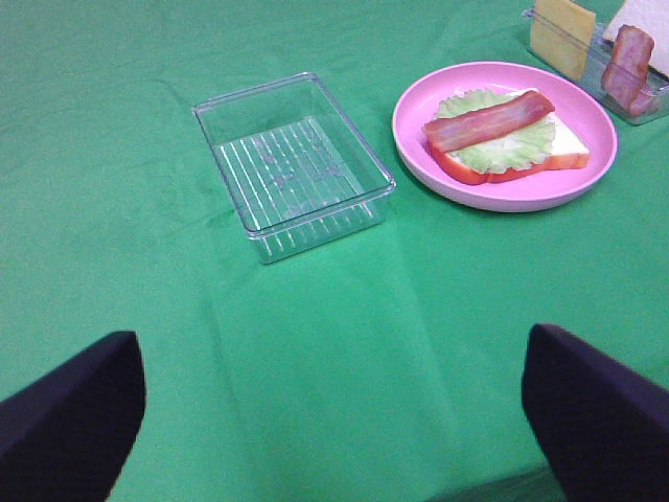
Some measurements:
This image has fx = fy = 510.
Which way, and how far, should the hand shift sideways to be centered on the plate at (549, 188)?
A) left: 20.5 centimeters
B) right: 20.5 centimeters
-> B)
Question for the scene: gripper goes 90 centimeters ahead in its facing direction — is the plate still beyond it?
A) No
B) Yes
-> A)
